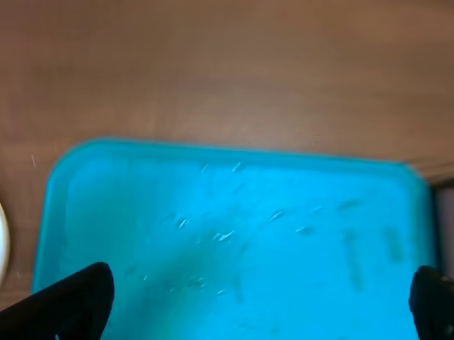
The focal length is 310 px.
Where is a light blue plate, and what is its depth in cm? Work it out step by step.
Pixel: (262, 245)
Opposite edges: (40, 234), (432, 260)
Span in the image = √((432 − 40)² + (260 − 234)²) = 393 px
Physical span ≈ 41.6 cm
Depth = focal length × physical span / span in the image = 310 × 41.6 / 393 = 32.8 cm
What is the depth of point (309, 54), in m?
0.385
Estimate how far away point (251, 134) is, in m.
0.346
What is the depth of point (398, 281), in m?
0.365
